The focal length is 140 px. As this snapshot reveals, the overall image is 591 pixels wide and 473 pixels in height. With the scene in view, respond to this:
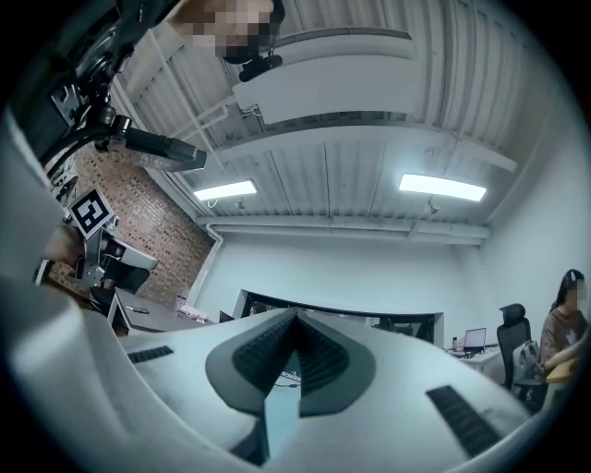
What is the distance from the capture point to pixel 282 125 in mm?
1315

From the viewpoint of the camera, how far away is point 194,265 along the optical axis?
8.114 feet

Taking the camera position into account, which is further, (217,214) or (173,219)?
(217,214)

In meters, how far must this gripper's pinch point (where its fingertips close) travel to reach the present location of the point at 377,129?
1.472

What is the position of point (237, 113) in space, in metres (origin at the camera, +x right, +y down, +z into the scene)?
(-0.664, -1.395, 1.228)

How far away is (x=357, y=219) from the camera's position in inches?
70.80

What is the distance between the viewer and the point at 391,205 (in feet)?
6.244

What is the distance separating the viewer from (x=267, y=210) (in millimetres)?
2658

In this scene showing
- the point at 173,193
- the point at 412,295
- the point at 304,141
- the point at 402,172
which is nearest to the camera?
the point at 304,141

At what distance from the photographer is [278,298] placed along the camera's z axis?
6.830 feet

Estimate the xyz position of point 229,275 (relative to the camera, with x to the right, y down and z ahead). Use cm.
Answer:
(-126.6, 78.7, 246.0)

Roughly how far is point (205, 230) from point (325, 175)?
2618mm

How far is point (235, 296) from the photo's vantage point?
2.210 metres

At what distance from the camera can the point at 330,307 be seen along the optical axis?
1853mm

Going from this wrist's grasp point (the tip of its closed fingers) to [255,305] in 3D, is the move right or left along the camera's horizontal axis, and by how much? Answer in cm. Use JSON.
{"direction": "left", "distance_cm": 48.3}

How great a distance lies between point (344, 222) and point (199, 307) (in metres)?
2.930

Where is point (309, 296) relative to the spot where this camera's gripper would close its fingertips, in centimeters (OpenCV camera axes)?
(22.1, 88.1, 190.1)

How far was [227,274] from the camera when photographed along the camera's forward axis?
2.482m

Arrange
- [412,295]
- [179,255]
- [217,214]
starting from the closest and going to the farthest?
[412,295]
[179,255]
[217,214]

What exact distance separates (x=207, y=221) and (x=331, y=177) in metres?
2.389

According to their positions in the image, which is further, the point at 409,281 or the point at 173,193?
the point at 173,193

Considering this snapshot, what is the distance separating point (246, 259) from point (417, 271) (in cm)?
302.0

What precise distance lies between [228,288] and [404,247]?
10.476 ft

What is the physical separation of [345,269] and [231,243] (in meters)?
2.385

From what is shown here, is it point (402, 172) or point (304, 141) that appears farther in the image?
point (402, 172)

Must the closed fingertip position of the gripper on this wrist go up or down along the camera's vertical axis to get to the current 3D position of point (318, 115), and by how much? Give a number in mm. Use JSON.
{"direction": "up", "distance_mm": 1283}

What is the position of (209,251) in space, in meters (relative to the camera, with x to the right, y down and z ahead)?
(-1.949, 0.385, 2.835)
